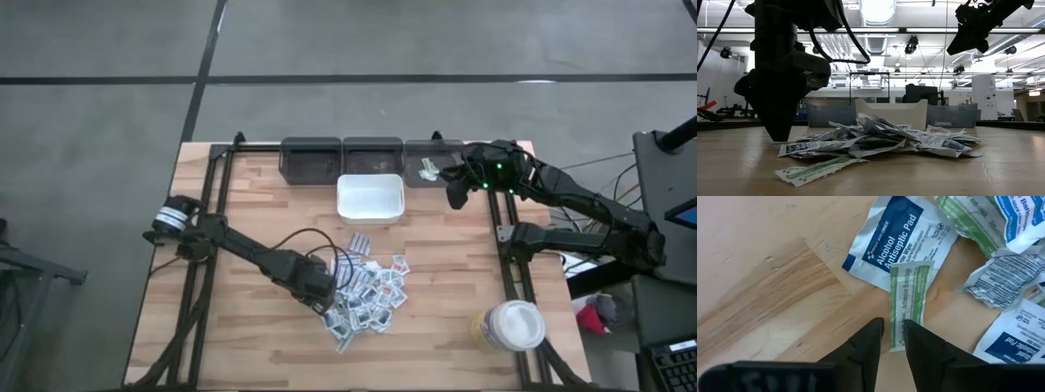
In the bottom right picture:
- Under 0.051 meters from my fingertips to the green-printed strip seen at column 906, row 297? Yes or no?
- Yes.
